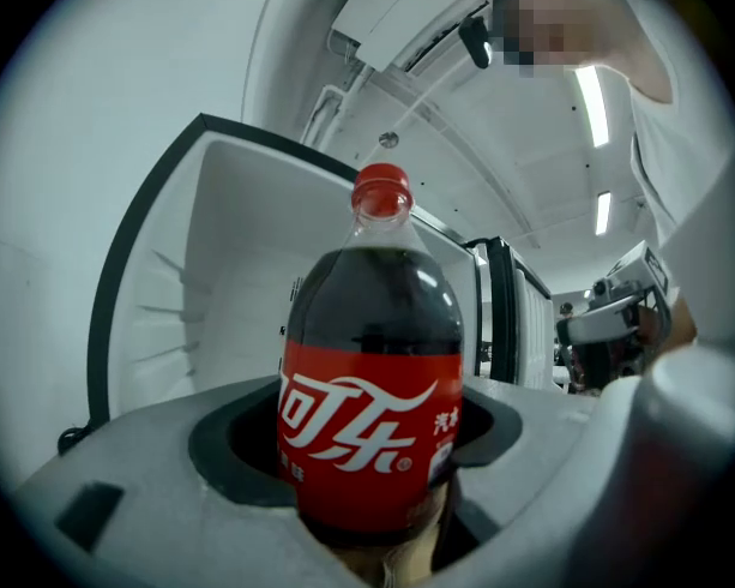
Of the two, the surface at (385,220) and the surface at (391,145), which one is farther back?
the surface at (391,145)
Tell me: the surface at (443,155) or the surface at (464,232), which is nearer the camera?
the surface at (443,155)
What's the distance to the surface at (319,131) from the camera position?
around 1.28 m
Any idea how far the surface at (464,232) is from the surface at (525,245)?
around 1.46 m
